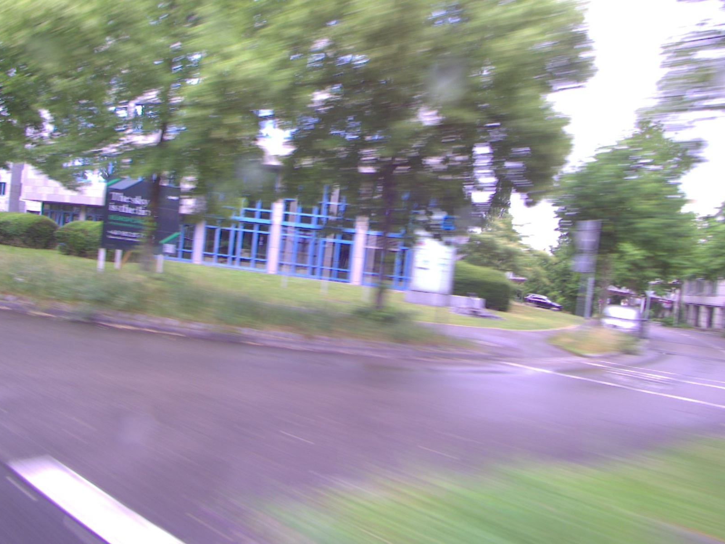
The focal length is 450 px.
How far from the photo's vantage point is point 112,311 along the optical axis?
31.6 ft

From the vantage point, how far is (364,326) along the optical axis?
1057 centimetres

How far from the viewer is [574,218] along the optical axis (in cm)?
1634

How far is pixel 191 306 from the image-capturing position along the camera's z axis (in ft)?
32.6

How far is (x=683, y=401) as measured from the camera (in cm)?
811

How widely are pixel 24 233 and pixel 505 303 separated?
1106 inches

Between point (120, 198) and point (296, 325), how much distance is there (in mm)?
13636

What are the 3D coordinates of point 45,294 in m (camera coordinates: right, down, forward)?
(-6.90, 0.48, 10.19)

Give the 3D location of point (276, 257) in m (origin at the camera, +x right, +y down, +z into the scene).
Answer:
(-5.64, -0.91, 30.04)

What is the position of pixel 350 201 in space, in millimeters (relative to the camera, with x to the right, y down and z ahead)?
(-319, -1985, 13234)

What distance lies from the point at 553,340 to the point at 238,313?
10.7 metres

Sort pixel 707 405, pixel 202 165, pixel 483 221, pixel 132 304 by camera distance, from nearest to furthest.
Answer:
pixel 707 405 < pixel 132 304 < pixel 483 221 < pixel 202 165

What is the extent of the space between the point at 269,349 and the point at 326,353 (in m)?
1.13

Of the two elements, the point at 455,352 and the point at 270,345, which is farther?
the point at 455,352

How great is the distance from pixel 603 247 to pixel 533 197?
8.09 meters

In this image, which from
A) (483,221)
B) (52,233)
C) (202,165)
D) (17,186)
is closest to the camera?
(483,221)

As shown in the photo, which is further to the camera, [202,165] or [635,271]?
[635,271]

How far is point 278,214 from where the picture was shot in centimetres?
3005

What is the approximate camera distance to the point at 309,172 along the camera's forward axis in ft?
46.7

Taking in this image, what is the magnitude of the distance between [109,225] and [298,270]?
12213 mm

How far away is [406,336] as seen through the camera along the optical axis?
10203 millimetres

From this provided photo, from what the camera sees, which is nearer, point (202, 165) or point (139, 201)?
point (202, 165)

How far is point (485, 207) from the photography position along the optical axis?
12123 mm
